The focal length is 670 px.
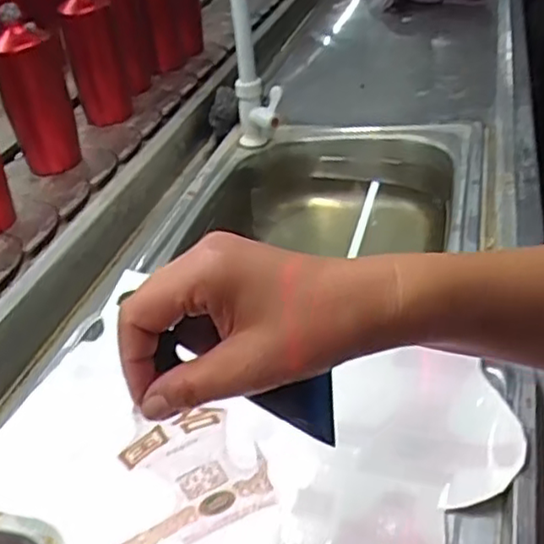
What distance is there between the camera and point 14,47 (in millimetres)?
835

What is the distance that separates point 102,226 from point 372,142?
0.396 metres

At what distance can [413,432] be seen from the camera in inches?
18.54

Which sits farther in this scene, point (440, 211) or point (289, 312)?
point (440, 211)

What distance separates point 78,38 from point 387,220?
549mm

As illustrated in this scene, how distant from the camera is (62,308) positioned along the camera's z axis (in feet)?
2.314

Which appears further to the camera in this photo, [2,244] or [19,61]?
[19,61]

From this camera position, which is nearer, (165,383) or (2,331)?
(165,383)

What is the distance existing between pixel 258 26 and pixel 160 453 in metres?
1.366

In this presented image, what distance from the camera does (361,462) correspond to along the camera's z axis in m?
0.464

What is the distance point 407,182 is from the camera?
37.75 inches

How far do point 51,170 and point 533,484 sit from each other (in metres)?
0.732

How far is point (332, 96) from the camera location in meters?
1.128

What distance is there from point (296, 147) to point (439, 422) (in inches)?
22.93

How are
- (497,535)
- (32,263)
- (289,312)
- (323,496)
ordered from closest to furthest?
1. (289,312)
2. (497,535)
3. (323,496)
4. (32,263)

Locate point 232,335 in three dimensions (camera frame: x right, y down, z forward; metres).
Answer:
(-0.017, 0.028, 0.291)

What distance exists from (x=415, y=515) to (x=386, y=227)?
506 millimetres

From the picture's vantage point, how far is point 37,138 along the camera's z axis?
2.922 ft

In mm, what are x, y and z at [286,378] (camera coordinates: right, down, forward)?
(6, 46, 293)

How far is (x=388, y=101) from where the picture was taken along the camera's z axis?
1084mm

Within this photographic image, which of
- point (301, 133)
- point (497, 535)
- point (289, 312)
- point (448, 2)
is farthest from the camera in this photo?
point (448, 2)

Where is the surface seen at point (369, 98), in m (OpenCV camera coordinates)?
(0.161, -0.287, 1.113)

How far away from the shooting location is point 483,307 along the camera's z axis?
325 mm
